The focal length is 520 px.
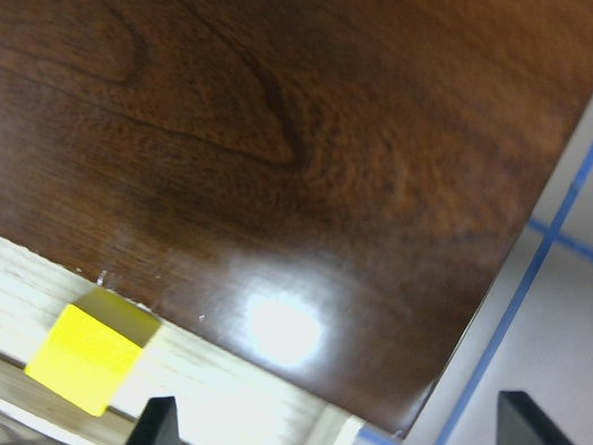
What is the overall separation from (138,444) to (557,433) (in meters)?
0.096

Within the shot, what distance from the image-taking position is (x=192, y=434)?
380 mm

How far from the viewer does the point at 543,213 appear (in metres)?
0.485

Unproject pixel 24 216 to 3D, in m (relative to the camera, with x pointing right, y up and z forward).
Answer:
(-0.124, 0.003, 0.238)

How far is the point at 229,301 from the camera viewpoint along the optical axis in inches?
10.03

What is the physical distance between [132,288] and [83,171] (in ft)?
0.192

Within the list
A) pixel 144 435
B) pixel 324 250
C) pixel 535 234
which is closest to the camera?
pixel 144 435

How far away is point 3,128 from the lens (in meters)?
0.234

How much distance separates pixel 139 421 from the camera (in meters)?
0.131

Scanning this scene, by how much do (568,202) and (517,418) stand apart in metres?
0.412

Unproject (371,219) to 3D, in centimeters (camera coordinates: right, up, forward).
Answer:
(3.7, 0.2, 25.8)

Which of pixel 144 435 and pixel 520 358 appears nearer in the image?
pixel 144 435

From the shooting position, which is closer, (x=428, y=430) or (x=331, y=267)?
(x=331, y=267)

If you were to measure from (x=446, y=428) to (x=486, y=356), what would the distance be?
7.9 cm

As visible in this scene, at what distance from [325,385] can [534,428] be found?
0.145 meters

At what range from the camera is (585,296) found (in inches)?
19.51

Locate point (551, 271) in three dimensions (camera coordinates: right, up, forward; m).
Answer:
(0.238, -0.045, 0.490)

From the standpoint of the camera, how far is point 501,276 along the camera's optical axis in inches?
19.23

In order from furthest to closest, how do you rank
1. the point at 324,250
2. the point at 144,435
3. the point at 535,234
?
the point at 535,234, the point at 324,250, the point at 144,435

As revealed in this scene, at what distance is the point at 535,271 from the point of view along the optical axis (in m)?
0.489

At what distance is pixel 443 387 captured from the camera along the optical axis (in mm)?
497

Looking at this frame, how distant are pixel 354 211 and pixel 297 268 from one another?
0.132ft
